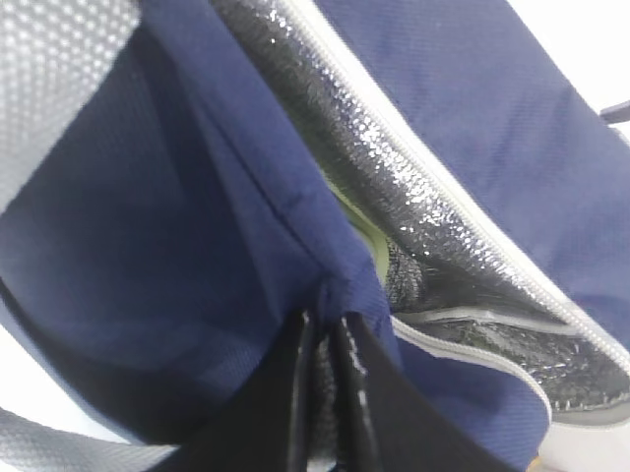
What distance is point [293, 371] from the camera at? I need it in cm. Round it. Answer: Roughly 10cm from the viewpoint.
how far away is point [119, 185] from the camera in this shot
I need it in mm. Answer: Somewhere near 121mm.
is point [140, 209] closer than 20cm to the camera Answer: yes
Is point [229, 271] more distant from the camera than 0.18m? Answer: no
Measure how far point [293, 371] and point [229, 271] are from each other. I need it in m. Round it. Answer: About 0.04m, straight-line.
